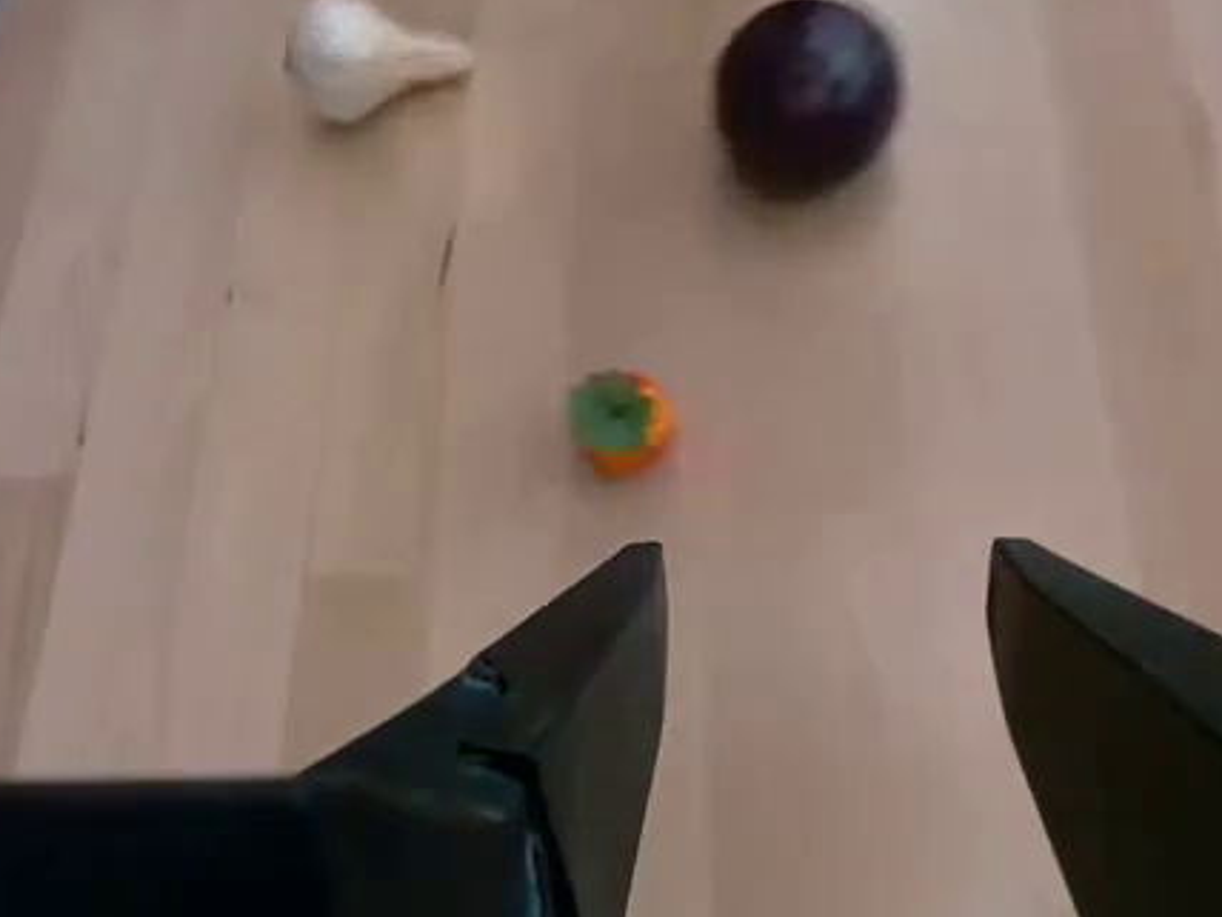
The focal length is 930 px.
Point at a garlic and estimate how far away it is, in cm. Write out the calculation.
Pixel: (361, 58)
Edges: (351, 121), (392, 21)
Size in pixels = sqrt((392 - 351)^2 + (121 - 21)^2) = 108 px
Actual size: about 4.3 cm
Depth = focal length * actual size / size in pixels = 930 * 4.3 / 108 = 37.0 cm
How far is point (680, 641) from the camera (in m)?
0.306
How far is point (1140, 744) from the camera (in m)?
0.073
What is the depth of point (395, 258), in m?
0.366
